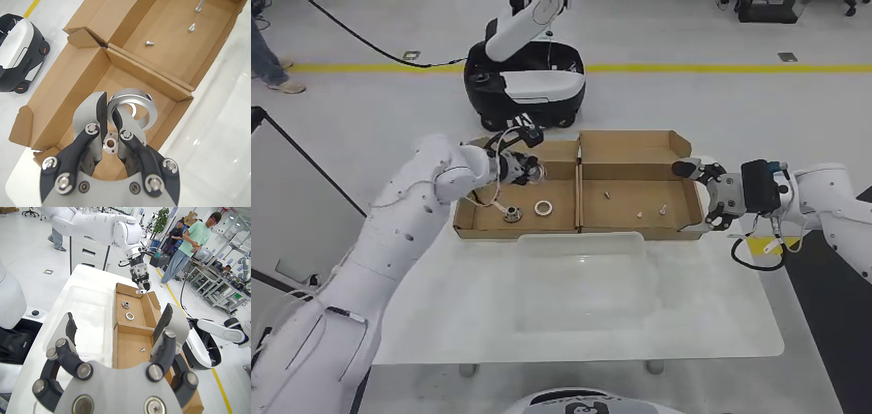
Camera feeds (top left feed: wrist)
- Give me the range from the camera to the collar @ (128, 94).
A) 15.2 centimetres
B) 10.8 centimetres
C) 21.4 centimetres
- B
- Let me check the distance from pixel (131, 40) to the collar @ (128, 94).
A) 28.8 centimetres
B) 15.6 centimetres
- A
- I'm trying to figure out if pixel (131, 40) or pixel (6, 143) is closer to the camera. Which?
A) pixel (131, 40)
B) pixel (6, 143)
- A
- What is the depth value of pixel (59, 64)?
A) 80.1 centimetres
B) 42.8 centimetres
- B
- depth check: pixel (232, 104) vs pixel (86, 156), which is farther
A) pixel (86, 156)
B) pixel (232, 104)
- B
